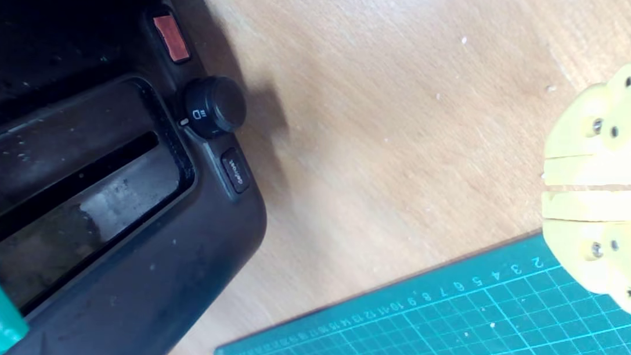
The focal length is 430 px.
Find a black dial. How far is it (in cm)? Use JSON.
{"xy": [213, 94], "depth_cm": 29.6}
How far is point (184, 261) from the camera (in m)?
0.284
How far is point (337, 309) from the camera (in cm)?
43.8
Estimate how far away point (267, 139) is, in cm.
38.3
